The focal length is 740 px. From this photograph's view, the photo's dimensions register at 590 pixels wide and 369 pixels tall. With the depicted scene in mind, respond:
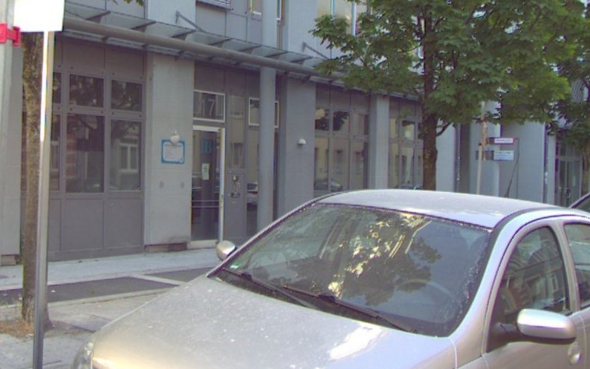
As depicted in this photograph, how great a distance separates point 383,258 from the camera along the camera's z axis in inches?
147

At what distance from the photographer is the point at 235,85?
14.8 meters

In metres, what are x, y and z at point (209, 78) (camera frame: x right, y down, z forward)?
(-1.62, -1.96, 14.19)

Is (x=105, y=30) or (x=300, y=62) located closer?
(x=105, y=30)

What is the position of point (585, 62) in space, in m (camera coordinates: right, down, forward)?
(6.51, -2.69, 19.01)

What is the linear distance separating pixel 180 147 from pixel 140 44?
2.03m

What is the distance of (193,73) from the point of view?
13534 millimetres

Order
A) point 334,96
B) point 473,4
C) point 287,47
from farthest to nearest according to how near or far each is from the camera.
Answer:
1. point 334,96
2. point 287,47
3. point 473,4

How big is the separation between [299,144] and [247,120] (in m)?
1.67

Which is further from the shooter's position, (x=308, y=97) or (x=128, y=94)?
(x=308, y=97)

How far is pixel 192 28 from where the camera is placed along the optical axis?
1172 centimetres

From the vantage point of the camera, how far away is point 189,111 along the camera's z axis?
13477 mm

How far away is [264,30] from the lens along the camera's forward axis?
14419 mm

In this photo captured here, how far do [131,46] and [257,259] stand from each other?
9334 millimetres

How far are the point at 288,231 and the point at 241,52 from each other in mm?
9172

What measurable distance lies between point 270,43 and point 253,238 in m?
9.78

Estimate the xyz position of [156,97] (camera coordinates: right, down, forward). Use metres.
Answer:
(-2.40, -1.48, 12.78)

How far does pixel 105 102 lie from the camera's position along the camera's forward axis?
1195 cm

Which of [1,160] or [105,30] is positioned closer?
[1,160]

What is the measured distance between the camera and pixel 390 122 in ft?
78.6

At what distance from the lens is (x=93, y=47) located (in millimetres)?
11737

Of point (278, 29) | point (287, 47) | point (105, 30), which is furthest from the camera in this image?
point (278, 29)

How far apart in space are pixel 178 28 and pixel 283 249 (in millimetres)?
8527
